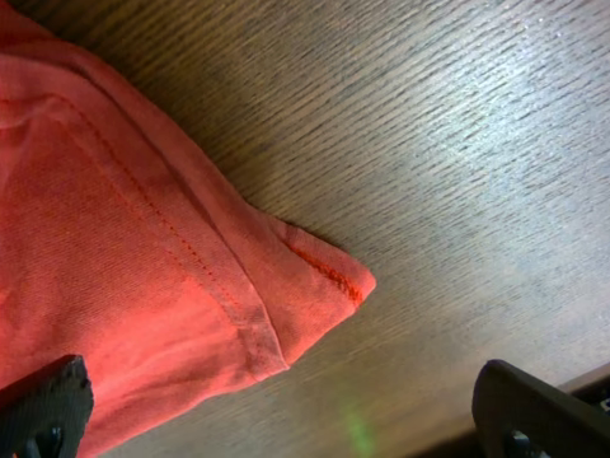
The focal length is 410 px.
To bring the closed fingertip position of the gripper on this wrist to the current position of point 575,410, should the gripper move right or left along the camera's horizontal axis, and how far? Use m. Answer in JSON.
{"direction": "right", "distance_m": 0.050}

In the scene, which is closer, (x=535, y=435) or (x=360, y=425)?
(x=535, y=435)

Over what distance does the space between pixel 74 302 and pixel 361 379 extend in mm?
130

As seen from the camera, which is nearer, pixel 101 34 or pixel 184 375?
pixel 101 34

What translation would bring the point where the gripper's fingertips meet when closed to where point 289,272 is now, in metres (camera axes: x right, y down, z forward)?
(0.000, -0.020, 0.045)

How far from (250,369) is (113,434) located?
0.235 feet

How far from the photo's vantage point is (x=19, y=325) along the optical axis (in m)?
0.129

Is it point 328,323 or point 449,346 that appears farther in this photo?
point 449,346

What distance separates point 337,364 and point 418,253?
6.5 centimetres

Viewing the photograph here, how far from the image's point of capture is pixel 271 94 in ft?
0.352

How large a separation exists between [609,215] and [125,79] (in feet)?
0.578

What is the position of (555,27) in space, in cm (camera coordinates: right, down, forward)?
(6.8, -5.4, 11.4)

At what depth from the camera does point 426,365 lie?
0.655ft

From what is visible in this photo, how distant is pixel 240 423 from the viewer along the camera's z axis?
0.197 m

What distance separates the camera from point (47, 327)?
0.432 feet

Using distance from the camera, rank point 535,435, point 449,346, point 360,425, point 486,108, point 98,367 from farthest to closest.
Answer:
point 360,425 → point 449,346 → point 98,367 → point 486,108 → point 535,435

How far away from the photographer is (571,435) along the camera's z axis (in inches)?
2.68

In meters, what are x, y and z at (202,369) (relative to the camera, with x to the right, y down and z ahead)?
(-0.041, 0.057, 0.165)

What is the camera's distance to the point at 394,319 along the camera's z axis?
17.4cm

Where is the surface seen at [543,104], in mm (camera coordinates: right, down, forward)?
(72, -37, 128)

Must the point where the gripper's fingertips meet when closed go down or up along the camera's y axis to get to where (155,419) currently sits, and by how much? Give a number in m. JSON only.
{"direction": "down", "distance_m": 0.048}

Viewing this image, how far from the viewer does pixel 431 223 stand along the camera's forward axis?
0.147 meters

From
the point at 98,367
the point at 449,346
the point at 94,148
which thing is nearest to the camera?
the point at 94,148

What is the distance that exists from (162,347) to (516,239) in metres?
0.139

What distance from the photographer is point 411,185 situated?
13.5 cm

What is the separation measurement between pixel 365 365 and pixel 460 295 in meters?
0.053

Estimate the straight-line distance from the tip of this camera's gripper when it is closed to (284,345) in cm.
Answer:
6.7
